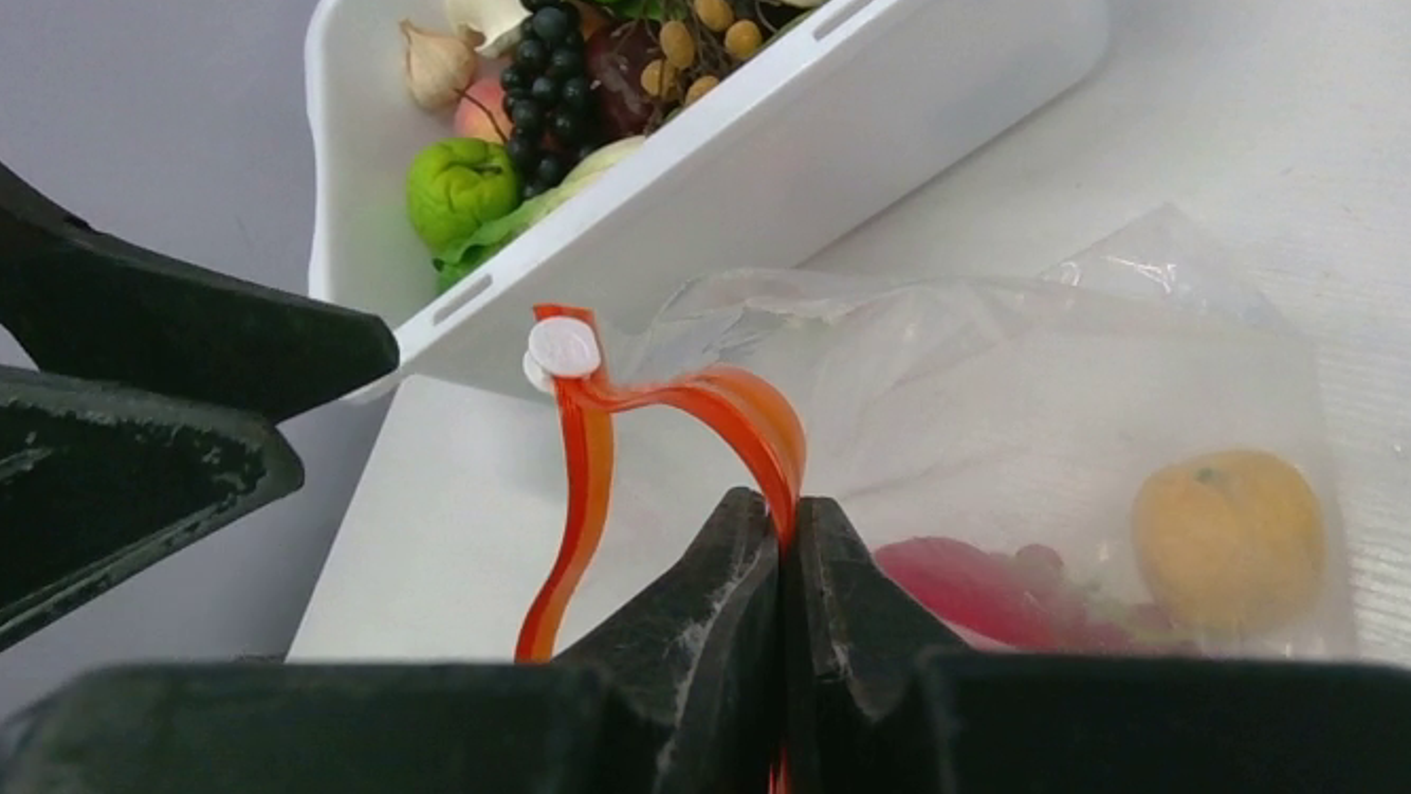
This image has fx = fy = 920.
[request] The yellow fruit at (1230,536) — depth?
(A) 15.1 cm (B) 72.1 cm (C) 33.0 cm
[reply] C
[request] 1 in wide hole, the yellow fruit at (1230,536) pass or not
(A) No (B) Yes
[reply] A
